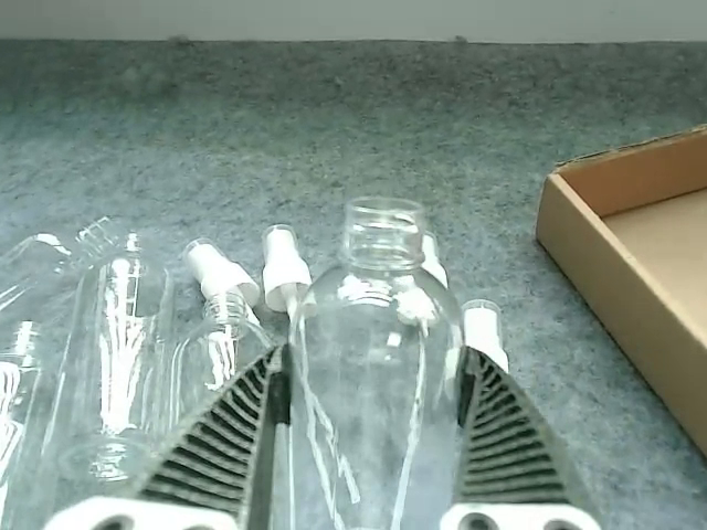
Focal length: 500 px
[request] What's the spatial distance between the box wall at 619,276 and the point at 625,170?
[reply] 0.073 m
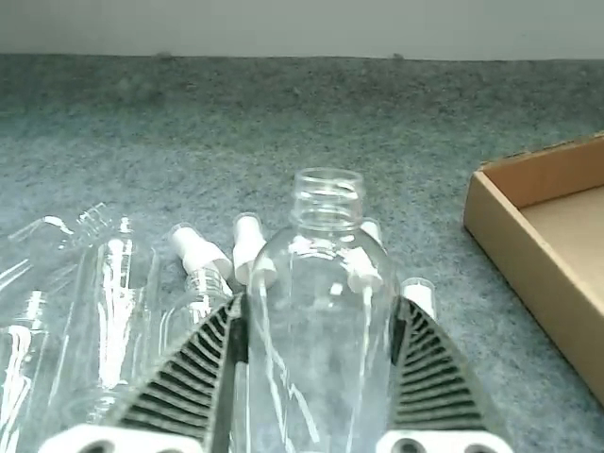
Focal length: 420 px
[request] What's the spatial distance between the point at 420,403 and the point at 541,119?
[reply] 0.313 m
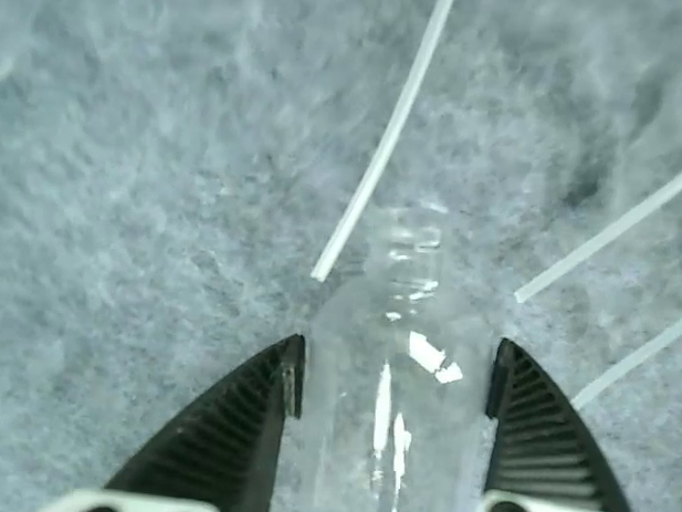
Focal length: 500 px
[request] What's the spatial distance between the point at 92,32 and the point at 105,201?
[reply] 0.038 m
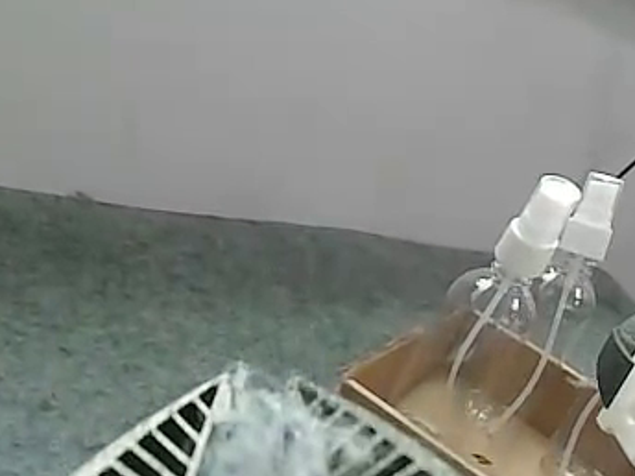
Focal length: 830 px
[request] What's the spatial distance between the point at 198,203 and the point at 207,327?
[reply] 0.131 m
